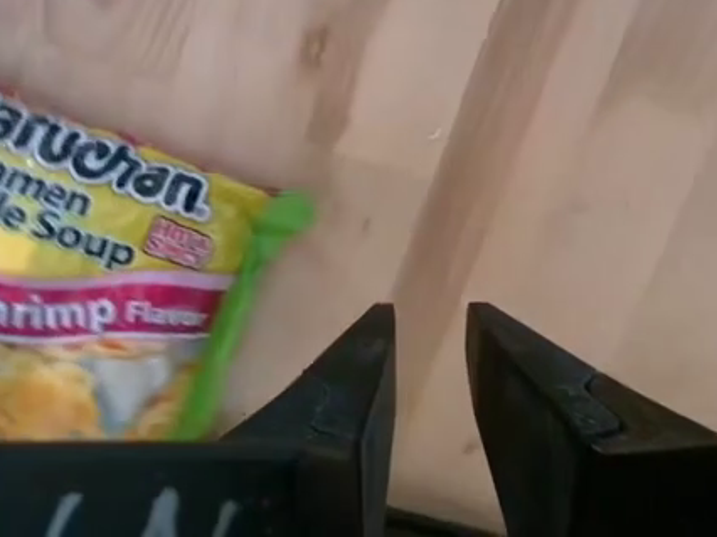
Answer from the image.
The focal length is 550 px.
(1) Lateral shift needed to align the end effector with the yellow Maruchan packet? Roughly is fine.
Solution: Left: 10cm.
(2) How far ahead along the tool axis is the yellow Maruchan packet from the TCP? Roughly is fine.
Solution: 4cm.
